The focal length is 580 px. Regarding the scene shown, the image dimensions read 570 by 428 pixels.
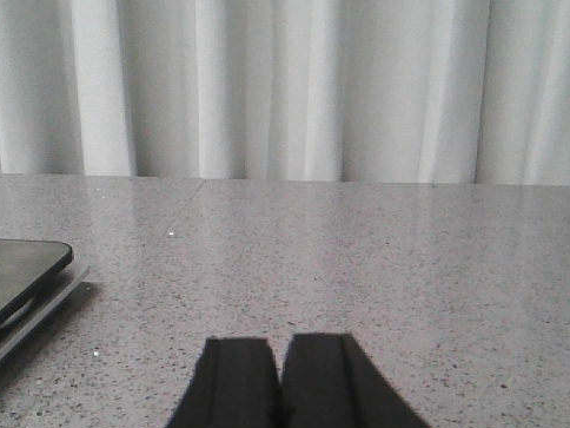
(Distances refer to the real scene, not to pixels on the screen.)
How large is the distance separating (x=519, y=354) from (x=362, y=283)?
122mm

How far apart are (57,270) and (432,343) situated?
23.5 centimetres

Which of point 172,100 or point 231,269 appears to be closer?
point 231,269

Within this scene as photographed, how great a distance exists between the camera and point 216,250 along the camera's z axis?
1.591 ft

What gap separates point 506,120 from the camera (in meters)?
0.70

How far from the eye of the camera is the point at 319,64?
68.2 cm

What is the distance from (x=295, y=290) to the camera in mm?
415

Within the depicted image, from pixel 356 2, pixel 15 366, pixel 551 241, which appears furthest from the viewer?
pixel 356 2

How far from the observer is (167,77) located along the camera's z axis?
72.6 centimetres

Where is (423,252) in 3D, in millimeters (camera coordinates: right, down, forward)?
(115, 33, 489)

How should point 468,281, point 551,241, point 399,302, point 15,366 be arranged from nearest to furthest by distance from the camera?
point 15,366 → point 399,302 → point 468,281 → point 551,241

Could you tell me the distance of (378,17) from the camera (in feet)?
2.24

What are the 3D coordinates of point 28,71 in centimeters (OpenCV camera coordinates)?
(-31.5, -17.5, 71.0)

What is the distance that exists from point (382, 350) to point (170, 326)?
131 mm

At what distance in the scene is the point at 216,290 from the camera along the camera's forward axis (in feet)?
1.36

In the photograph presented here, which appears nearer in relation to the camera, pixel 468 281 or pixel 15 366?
pixel 15 366

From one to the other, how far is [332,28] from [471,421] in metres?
0.50

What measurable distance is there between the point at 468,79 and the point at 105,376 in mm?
537

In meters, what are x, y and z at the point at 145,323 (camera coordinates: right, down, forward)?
(-0.089, 0.070, 0.365)

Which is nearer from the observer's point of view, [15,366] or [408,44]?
[15,366]

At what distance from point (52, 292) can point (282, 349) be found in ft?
0.48

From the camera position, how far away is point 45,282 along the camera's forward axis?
345mm

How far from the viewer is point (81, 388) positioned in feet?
0.98
